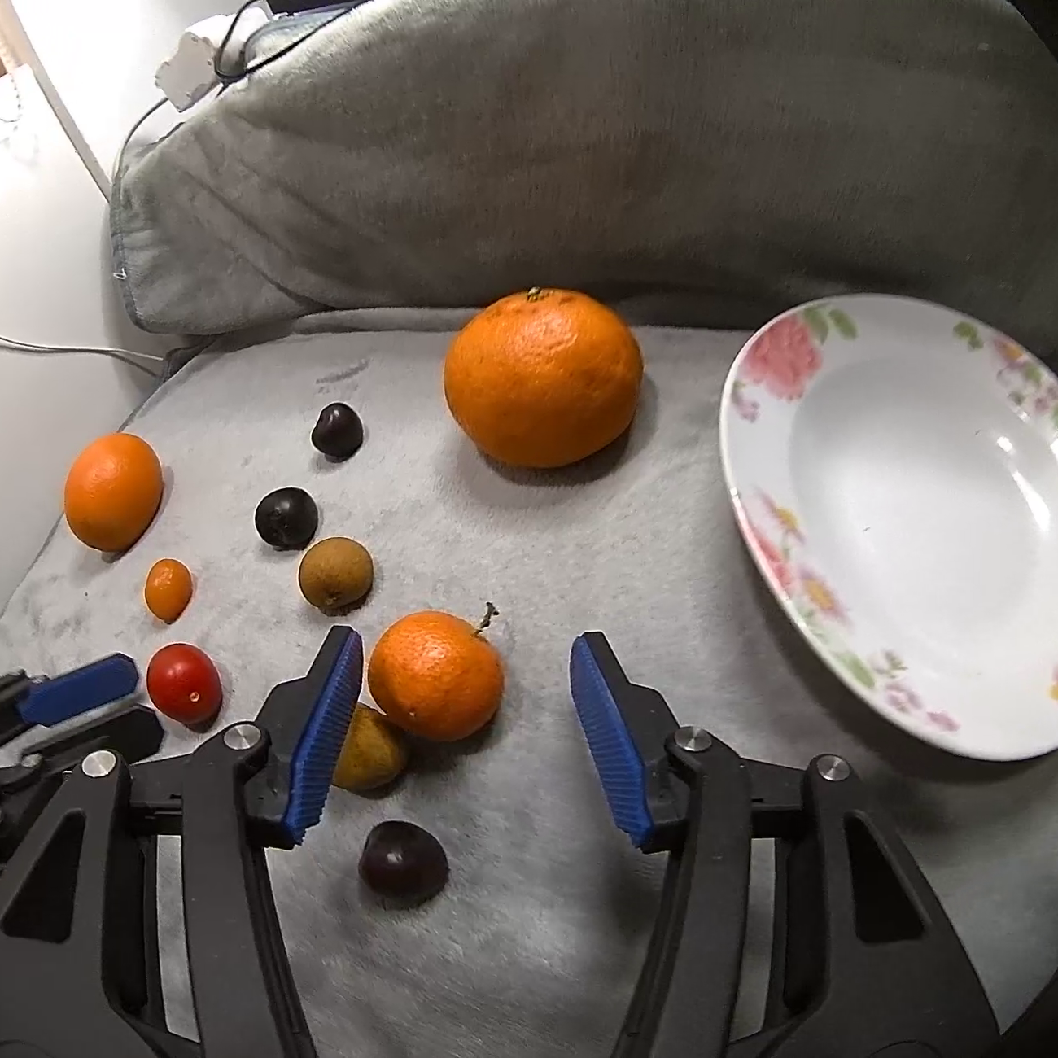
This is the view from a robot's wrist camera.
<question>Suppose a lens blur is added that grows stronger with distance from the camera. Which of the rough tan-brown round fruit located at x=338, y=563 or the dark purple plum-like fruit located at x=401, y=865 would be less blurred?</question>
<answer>the dark purple plum-like fruit</answer>
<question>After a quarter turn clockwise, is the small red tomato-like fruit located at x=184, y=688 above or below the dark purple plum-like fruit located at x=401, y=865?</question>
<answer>above</answer>
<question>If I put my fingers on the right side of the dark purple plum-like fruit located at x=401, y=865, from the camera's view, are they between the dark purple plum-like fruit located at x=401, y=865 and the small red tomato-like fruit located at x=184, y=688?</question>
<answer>no</answer>
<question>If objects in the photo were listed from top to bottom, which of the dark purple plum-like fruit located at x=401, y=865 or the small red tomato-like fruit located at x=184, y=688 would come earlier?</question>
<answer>the small red tomato-like fruit</answer>
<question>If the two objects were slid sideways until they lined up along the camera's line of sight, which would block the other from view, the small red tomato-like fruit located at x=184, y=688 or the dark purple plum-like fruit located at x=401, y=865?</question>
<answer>the dark purple plum-like fruit</answer>
